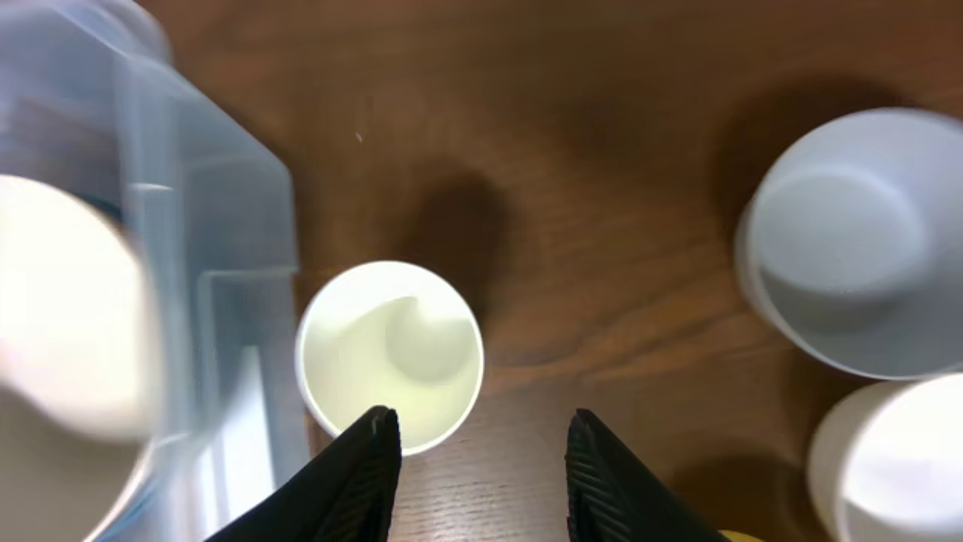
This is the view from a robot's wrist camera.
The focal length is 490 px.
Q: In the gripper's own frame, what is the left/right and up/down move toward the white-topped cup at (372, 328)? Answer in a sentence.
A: Go 2.1 inches left and 2.2 inches down.
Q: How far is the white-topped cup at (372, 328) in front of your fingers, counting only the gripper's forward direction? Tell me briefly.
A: About 5.3 inches along the axis.
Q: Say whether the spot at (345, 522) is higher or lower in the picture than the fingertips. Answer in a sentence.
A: The spot at (345, 522) is lower in the picture.
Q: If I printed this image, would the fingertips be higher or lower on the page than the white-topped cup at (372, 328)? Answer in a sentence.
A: The fingertips are lower in the image.
